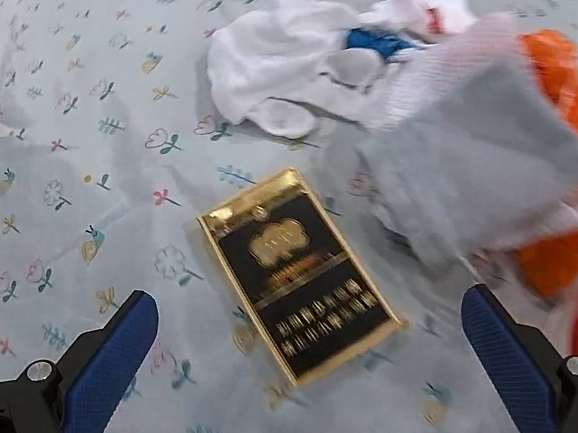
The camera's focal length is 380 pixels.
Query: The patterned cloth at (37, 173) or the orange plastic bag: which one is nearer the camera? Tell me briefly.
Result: The orange plastic bag.
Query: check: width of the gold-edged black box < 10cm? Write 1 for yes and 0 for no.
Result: 1
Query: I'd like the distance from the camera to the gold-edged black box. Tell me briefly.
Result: About 16cm.
